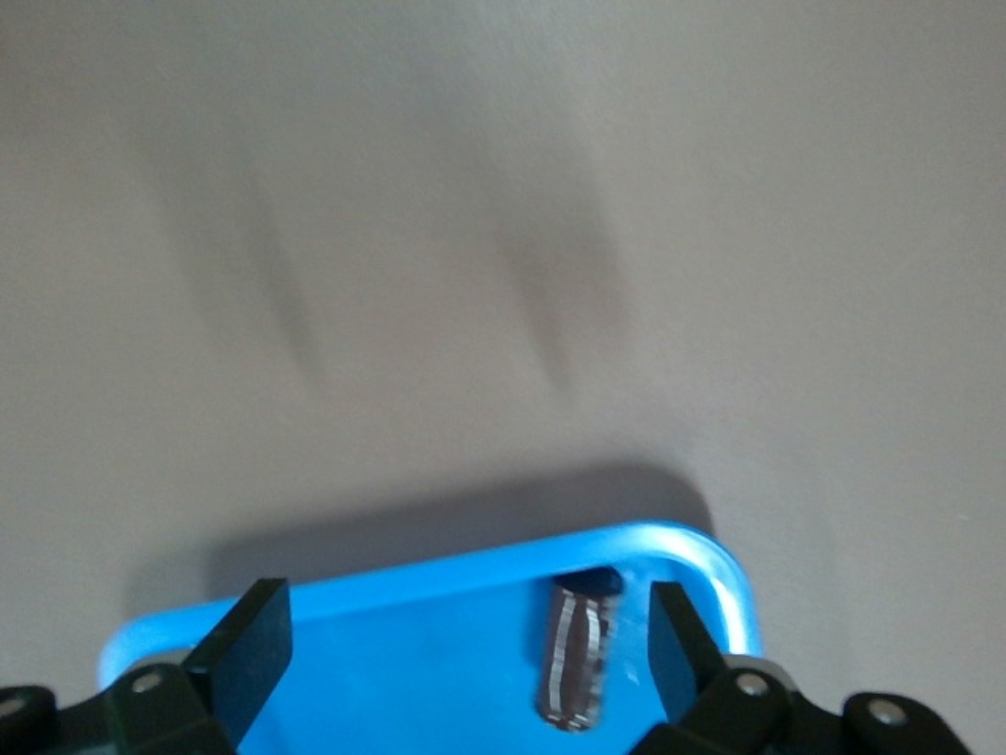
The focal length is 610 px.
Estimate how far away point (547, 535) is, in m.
0.252
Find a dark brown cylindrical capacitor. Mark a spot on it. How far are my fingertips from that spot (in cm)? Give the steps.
Where the fingertips would meet: at (469, 614), depth ≈ 16.4 cm
Dark brown cylindrical capacitor: at (585, 596), depth ≈ 22.5 cm
Ahead = object depth − fingertip depth = 22.5 − 16.4 = 6.1 cm
Right of the fingertips ≈ 3.9 cm
Down from the fingertips ≈ 1.6 cm
Distance = √(ahead² + right² + down²) = √(6.1² + 3.9² + 1.6²) = 7.4 cm
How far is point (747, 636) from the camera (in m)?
0.220
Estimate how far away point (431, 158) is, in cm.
22.0
